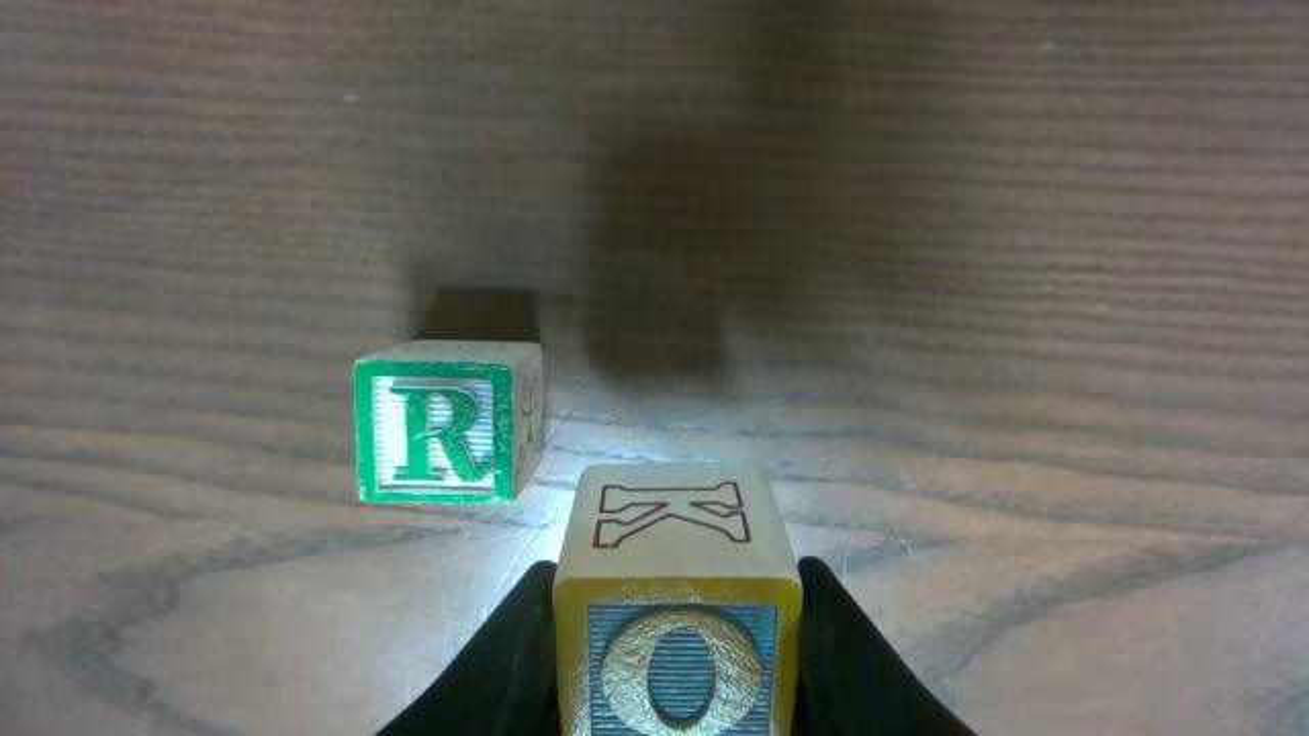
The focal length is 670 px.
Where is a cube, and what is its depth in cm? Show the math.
Position in the image: (680, 600)
Edge pixels: (553, 600), (800, 600)
Apparent span = 800 − 553 = 247 px
Real span ≈ 2.8 cm
Distance = focal length × real span / apparent span = 670 × 2.8 / 247 = 7.6 cm
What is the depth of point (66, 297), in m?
0.149
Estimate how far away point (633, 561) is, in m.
0.078
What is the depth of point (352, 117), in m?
0.143
